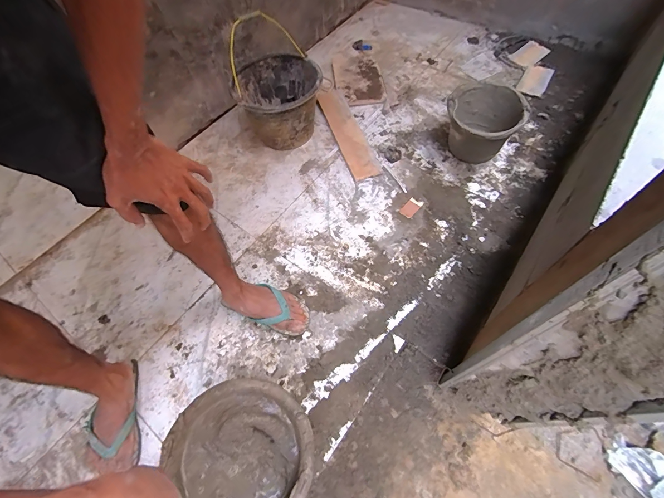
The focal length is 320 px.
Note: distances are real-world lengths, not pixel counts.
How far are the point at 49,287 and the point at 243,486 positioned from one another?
798mm

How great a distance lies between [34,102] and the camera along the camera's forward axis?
0.34m

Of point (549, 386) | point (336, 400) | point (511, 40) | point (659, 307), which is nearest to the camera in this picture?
point (659, 307)

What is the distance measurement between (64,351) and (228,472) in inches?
13.91

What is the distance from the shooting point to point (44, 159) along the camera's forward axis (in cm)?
39.5

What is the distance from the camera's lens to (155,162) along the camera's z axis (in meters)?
0.42

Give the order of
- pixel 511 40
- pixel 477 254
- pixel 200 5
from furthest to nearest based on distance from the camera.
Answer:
pixel 511 40
pixel 200 5
pixel 477 254

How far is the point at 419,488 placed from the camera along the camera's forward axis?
2.200ft

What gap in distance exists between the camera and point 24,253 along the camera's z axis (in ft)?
3.14

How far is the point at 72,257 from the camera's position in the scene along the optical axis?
941mm

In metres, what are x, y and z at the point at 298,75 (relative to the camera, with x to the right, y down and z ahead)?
(-0.112, -0.575, 1.070)

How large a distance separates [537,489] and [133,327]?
40.74 inches

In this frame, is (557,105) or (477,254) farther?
(557,105)

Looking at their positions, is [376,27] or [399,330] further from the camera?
[376,27]

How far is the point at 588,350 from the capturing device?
1.047ft

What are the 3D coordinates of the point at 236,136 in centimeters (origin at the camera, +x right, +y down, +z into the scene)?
(-33.9, -39.8, 114.4)

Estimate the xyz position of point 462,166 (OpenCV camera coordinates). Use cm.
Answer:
(40.4, -25.7, 100.2)

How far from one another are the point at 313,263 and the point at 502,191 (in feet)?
1.95

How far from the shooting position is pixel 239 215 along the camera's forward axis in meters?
0.98

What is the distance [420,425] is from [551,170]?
0.83 metres

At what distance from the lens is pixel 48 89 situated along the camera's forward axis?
34.3cm

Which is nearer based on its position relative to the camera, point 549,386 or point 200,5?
point 549,386

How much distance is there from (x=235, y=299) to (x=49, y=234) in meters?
0.69
